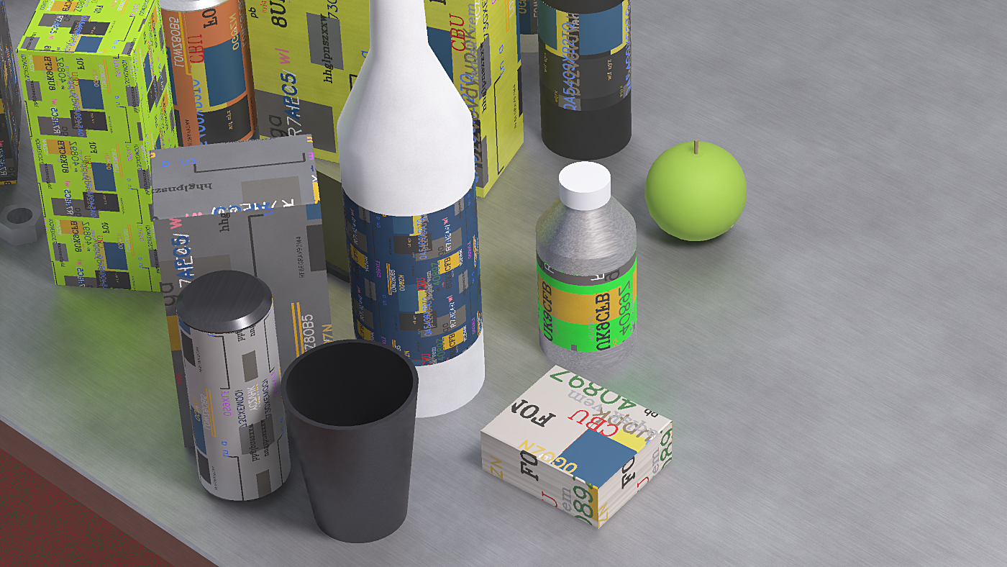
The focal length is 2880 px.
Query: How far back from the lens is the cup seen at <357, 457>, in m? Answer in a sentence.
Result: It's about 1.57 metres away.
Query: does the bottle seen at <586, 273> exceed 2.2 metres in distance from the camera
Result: No
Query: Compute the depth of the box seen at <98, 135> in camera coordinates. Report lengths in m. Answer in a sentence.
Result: The box seen at <98, 135> sits about 1.73 metres away.
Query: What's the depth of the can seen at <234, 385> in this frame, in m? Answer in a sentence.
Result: I'd say 1.59 metres.
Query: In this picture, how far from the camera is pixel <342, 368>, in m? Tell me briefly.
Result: Looks like 1.61 metres.
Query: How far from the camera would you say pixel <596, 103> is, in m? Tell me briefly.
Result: 1.86 metres.
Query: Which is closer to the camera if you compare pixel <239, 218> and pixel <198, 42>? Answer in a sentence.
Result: Pixel <239, 218> sits closer.
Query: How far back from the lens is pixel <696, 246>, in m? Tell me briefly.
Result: Estimated at 1.82 metres.
